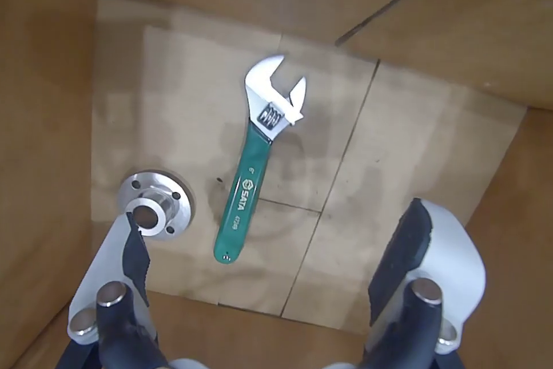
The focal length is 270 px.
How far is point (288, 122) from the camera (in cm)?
17.8
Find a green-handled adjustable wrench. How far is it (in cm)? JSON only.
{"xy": [273, 112], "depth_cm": 17.7}
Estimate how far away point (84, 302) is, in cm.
8.7
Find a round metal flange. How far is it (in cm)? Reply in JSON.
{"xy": [158, 202], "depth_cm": 19.1}
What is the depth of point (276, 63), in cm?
16.8
